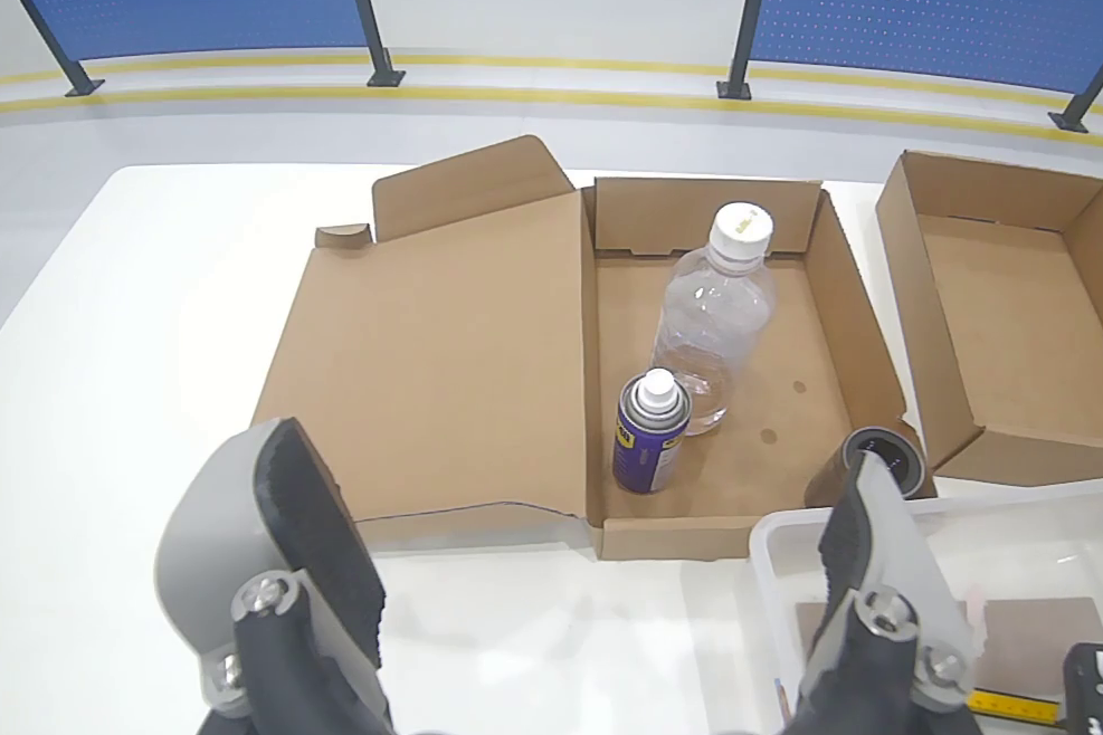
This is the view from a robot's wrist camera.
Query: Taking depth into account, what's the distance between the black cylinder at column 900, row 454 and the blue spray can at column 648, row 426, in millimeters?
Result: 165 mm.
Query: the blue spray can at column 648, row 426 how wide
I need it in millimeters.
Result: 41 mm.
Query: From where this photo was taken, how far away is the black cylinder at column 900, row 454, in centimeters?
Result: 33.6 cm.
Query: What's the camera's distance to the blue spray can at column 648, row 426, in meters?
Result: 0.316 m.
